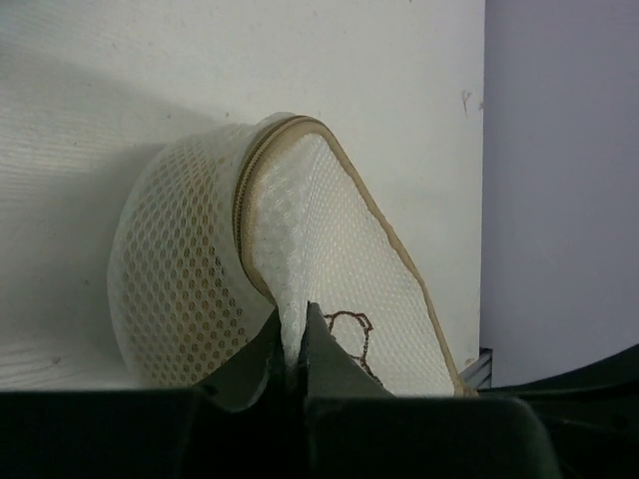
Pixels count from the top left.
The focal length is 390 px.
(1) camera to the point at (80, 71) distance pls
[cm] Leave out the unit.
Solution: 19.6
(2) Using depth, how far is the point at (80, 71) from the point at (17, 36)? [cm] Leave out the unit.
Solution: 2.6
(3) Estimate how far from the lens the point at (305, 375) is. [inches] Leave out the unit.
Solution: 3.2
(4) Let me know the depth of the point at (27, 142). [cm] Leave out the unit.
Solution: 18.0
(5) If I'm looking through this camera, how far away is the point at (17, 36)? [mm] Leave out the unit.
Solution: 176
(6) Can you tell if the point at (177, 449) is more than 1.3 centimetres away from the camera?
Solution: yes
